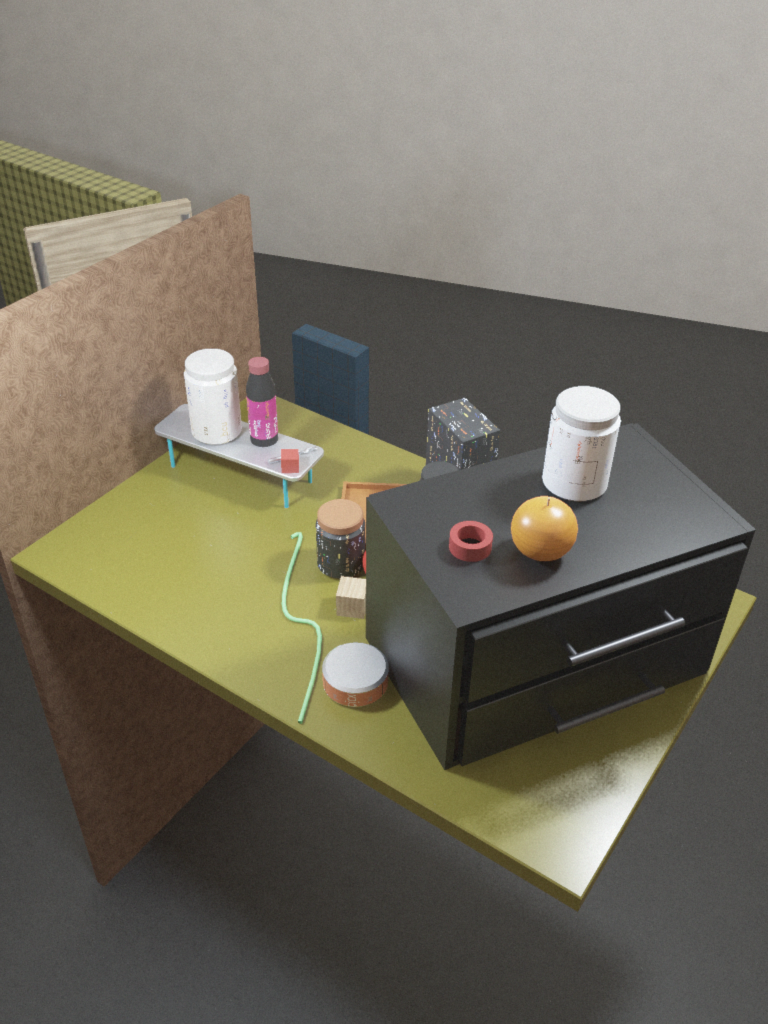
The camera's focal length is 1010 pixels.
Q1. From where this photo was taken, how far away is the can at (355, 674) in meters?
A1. About 1.28 meters

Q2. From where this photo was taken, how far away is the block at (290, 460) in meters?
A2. About 1.52 meters

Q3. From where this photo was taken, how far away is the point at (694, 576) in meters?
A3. About 1.16 meters

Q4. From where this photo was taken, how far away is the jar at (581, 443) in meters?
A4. About 1.15 meters

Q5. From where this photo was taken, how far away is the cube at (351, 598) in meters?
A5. About 1.38 meters

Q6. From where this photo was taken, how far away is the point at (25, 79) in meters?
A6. About 4.11 meters

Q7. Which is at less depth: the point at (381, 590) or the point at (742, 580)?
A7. The point at (381, 590)

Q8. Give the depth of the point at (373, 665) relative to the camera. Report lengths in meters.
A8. About 1.29 meters

